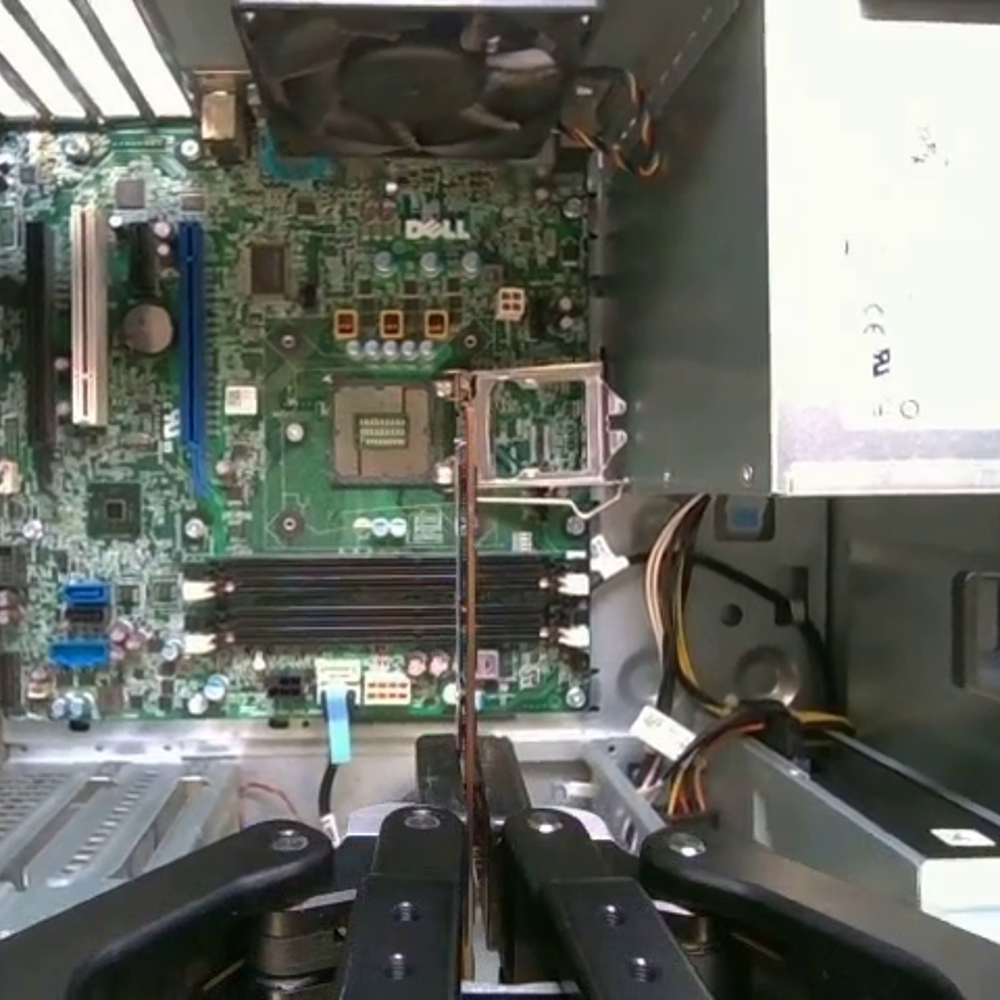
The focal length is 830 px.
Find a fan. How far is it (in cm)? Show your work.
Position in the image: (357, 82)
Edges: (256, 78), (566, 84)
Apparent size = sqrt((566 - 256)**2 + (84 - 78)**2) = 310 px
Physical size ~ 9.0 cm
Distance = focal length * physical size / apparent size = 830 * 9.0 / 310 = 24.1 cm
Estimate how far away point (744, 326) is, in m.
0.217
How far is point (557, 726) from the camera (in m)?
0.354
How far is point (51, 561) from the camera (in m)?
0.338
